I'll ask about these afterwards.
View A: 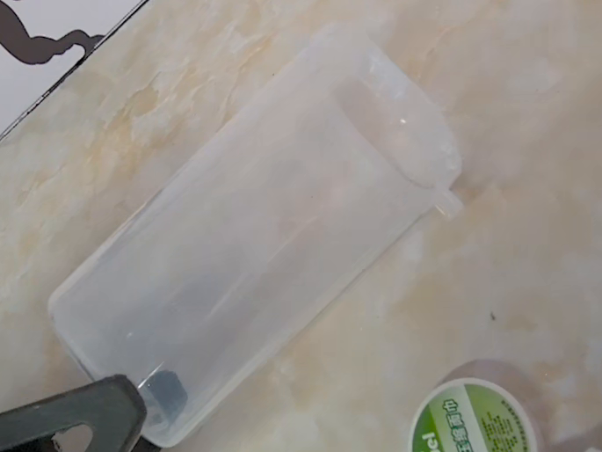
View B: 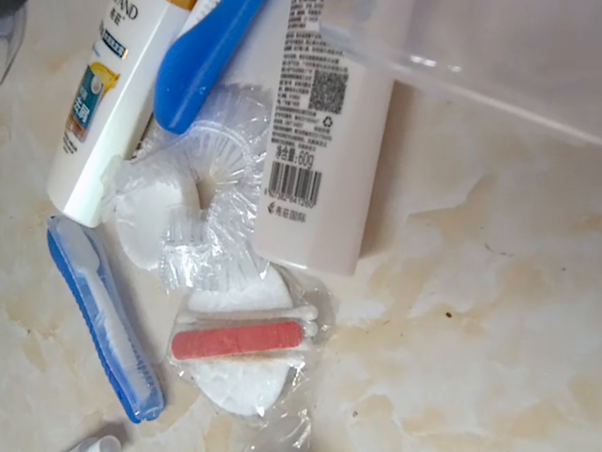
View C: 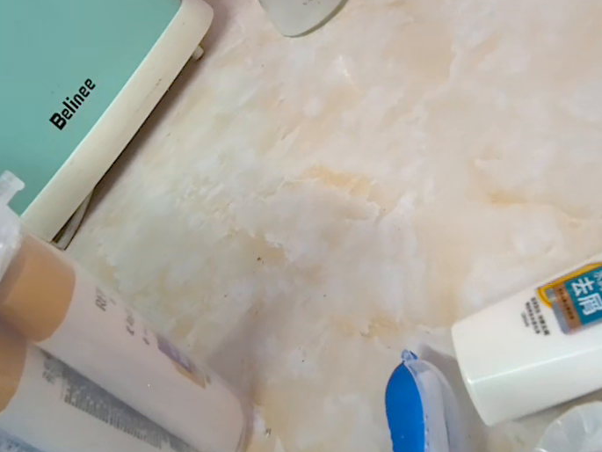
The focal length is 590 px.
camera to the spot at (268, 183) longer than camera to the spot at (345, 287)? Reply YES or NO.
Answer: YES
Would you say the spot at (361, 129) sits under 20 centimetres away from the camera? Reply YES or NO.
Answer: NO
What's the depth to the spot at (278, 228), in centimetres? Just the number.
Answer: 33.0
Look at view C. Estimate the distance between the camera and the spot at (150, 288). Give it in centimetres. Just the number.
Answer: 36.8
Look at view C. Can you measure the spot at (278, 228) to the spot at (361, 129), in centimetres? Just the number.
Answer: 7.0
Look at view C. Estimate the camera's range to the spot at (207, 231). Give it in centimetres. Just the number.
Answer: 36.8
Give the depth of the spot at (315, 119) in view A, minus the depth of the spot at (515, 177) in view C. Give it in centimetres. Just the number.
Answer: 7.5
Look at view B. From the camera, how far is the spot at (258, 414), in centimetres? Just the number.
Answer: 21.6
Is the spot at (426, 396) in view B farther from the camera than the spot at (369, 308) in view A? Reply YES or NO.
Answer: NO
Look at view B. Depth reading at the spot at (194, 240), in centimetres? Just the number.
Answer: 22.4
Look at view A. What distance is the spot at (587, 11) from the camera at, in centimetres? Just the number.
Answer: 26.0
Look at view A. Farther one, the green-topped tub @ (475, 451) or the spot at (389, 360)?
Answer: spot at (389, 360)
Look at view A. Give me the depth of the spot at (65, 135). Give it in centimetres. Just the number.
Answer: 50.5
